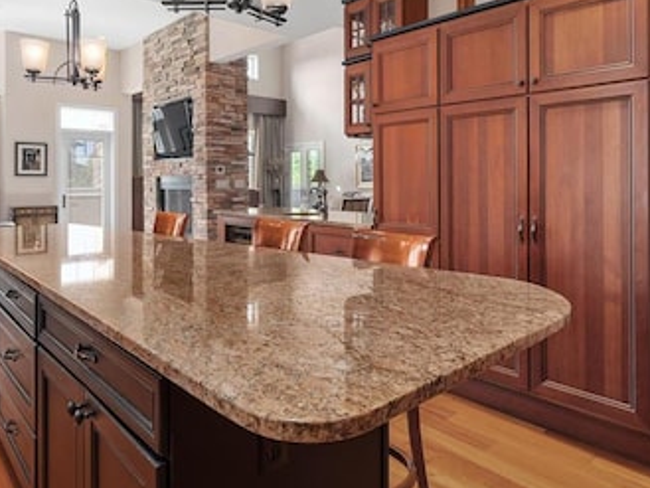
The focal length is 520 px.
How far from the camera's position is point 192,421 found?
1.03 metres

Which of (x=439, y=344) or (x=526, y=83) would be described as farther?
(x=526, y=83)

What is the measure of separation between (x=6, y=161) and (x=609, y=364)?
8198 millimetres

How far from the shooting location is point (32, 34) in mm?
7603

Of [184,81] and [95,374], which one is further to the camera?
[184,81]

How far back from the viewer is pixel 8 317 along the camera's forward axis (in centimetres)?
199

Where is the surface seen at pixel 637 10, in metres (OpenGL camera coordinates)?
(1.29, 0.97, -1.99)

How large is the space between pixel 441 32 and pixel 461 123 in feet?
1.73

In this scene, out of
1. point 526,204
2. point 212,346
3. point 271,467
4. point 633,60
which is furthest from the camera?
point 526,204

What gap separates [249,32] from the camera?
540cm

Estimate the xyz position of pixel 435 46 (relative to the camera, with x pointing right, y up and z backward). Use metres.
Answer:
(0.62, 1.11, -2.76)

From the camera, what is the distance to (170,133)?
655 cm

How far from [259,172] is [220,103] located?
3737 millimetres

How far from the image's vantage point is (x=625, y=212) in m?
2.17

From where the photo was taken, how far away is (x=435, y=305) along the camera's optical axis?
1.27m

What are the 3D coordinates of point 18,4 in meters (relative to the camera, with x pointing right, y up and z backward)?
(-3.76, 2.97, -6.19)

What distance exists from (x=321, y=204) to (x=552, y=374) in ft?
8.74

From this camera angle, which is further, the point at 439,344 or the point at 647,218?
the point at 647,218

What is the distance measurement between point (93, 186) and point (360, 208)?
4.56m

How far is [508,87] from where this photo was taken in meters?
2.46

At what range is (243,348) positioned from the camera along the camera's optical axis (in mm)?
938

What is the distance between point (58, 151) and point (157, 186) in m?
2.20

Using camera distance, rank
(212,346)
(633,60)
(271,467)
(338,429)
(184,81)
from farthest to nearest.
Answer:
(184,81) > (633,60) > (271,467) > (212,346) > (338,429)
